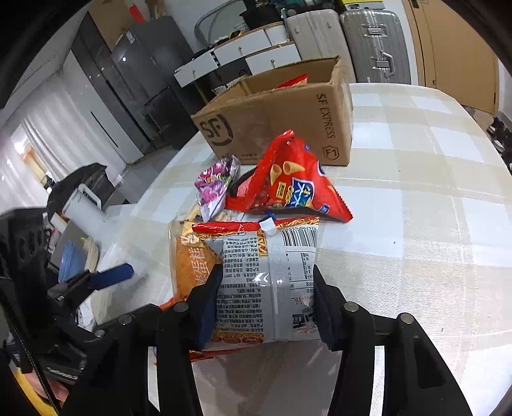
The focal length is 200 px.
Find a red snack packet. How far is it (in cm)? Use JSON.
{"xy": [288, 178], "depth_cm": 15.4}
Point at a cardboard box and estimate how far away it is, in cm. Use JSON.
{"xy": [239, 123], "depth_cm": 22.0}
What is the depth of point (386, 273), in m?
0.12
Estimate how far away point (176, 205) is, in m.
0.31
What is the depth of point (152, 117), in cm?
176.3
